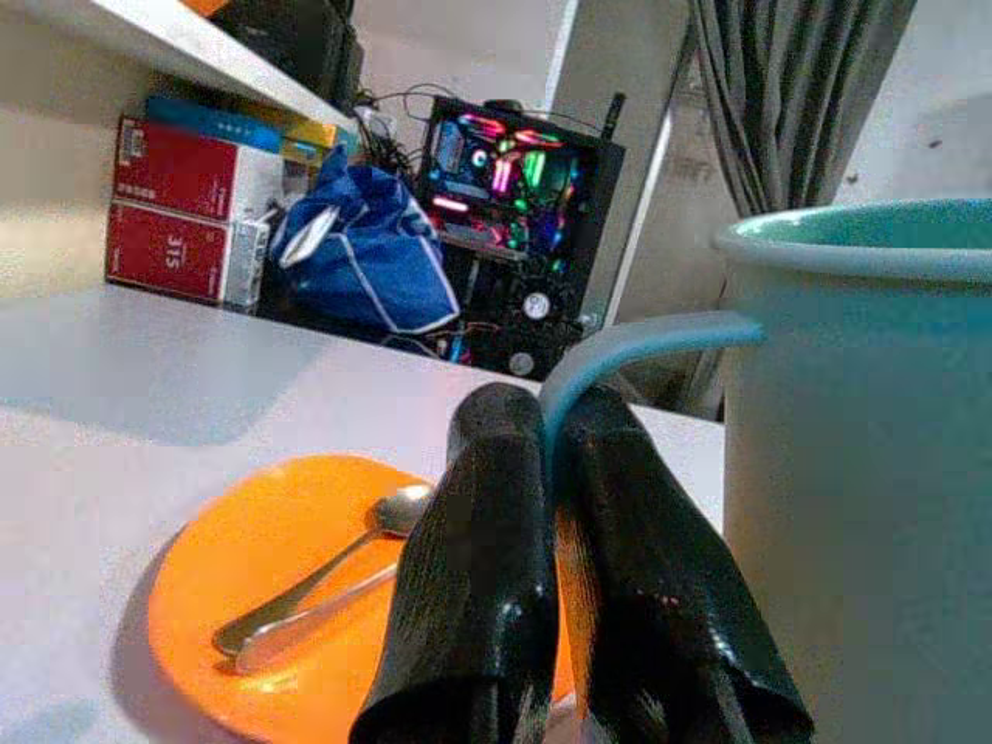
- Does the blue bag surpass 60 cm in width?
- No.
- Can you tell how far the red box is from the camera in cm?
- Looks like 81.9 cm.
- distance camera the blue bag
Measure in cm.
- The blue bag sits about 89.5 cm away.
